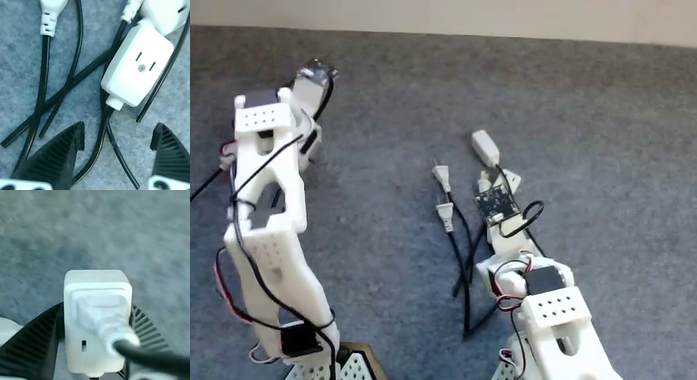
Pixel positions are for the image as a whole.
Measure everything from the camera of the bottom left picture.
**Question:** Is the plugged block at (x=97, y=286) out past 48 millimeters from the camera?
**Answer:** Yes.

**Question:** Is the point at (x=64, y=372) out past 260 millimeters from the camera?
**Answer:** No.

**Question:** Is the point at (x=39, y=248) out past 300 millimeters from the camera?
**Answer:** No.

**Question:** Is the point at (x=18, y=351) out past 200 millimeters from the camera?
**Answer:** No.

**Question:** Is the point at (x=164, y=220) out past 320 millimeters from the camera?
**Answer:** No.

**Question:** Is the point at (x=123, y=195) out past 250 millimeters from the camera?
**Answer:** No.

